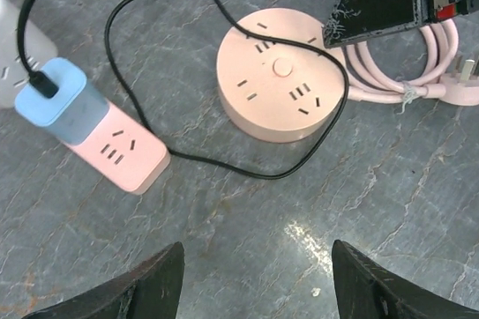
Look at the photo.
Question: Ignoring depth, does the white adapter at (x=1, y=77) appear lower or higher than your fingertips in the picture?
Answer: higher

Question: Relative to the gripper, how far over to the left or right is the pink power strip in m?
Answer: 0.099 m left

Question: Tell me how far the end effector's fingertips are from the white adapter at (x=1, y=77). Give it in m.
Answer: 0.200 m

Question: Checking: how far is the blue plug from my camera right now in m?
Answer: 0.214 m

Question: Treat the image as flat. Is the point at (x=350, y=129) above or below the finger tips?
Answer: above

